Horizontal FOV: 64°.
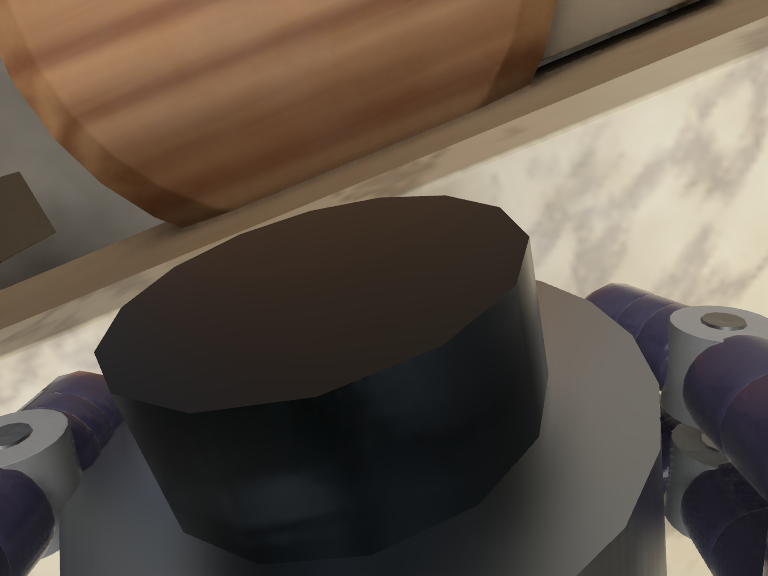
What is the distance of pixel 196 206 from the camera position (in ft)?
1.466

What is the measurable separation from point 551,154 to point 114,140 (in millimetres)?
325

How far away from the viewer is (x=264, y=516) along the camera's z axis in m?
0.075

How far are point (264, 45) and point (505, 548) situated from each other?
400mm

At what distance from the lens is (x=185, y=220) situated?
461 millimetres

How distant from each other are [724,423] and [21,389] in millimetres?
252

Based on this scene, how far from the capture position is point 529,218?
232mm

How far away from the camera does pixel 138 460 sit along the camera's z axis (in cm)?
10.6

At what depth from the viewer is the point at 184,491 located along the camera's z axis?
0.264ft

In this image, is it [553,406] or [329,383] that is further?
[553,406]

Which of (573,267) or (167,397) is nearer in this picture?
(167,397)

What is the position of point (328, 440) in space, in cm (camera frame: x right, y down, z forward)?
(-0.6, 1.7, 6.9)

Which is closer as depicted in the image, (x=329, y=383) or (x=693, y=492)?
(x=329, y=383)

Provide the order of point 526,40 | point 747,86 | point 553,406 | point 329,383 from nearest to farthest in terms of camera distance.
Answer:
point 329,383 → point 553,406 → point 747,86 → point 526,40

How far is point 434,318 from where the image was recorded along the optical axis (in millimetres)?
75

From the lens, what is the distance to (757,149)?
0.746 feet

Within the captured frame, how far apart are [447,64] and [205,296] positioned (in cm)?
36.4

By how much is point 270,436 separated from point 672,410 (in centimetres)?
7.1

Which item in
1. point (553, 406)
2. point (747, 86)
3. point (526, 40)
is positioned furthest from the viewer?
point (526, 40)

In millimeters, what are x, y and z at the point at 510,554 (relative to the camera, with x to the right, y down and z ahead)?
(15, 32, 72)

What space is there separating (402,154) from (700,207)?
188mm

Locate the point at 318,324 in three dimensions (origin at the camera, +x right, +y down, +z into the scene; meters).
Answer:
(-0.009, 0.005, 0.081)

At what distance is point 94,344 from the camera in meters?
0.240
